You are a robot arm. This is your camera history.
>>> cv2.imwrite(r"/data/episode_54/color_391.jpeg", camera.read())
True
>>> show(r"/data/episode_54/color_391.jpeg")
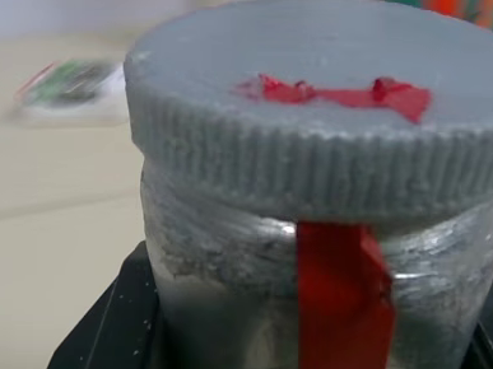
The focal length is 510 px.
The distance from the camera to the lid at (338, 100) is 5.5cm.
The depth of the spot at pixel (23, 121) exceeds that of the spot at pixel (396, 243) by 30.9cm.
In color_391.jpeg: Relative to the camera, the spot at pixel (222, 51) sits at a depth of 6.3cm.
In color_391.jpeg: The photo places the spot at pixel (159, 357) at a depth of 6.5cm.
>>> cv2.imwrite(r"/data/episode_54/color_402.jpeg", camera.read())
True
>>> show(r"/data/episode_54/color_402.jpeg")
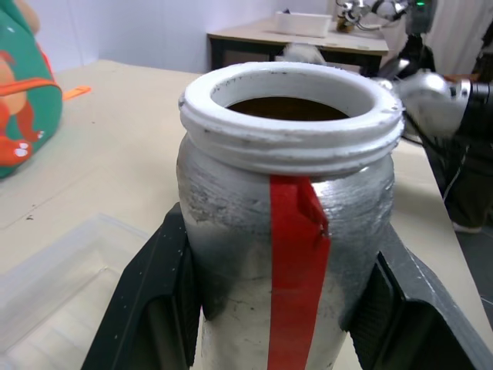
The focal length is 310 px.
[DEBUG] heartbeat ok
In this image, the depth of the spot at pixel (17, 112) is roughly 33.0cm.
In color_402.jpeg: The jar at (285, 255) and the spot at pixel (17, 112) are 38.9cm apart.
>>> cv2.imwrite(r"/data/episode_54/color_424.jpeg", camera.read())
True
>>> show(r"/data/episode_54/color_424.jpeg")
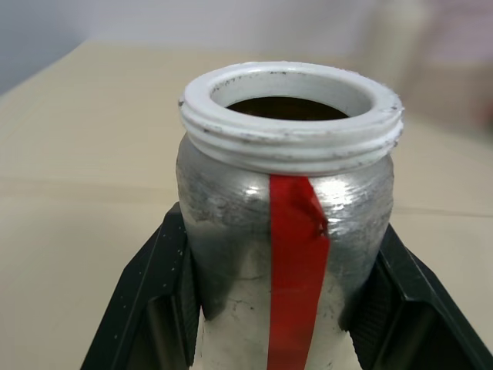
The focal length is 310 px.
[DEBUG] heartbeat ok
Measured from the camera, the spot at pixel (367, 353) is 6.8cm away.
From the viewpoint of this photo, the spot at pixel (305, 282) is 5.8cm away.
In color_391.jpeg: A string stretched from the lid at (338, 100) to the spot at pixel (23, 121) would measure 35.2cm.
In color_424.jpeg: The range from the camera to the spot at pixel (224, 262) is 6.0cm.
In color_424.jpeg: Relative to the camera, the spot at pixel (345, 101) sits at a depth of 6.5cm.
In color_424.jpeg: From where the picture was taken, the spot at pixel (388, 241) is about 6.9cm away.
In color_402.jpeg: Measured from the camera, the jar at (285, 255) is 5.5cm away.
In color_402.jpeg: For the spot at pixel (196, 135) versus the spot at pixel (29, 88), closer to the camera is the spot at pixel (196, 135).
